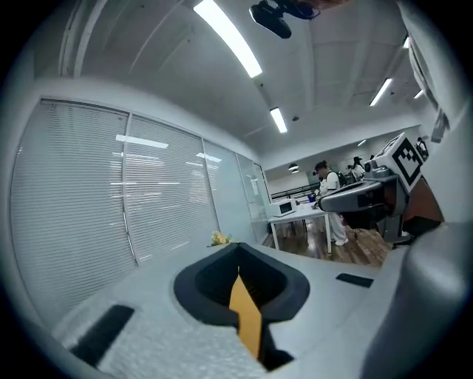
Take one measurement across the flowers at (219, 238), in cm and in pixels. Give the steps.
Real span ≈ 12.0 cm
Endpoints: (211, 238), (230, 238)
Span in the image = 230 - 211 = 19 px
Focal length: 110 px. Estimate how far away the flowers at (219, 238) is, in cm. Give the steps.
Distance = focal length * real span / span in the image = 110 * 12.0 / 19 = 69.5 cm
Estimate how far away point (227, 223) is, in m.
1.733
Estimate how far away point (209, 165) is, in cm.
172.3
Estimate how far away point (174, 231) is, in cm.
101.1
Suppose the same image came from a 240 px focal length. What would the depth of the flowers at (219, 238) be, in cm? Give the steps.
Distance = focal length * real span / span in the image = 240 * 12.0 / 19 = 151.6 cm
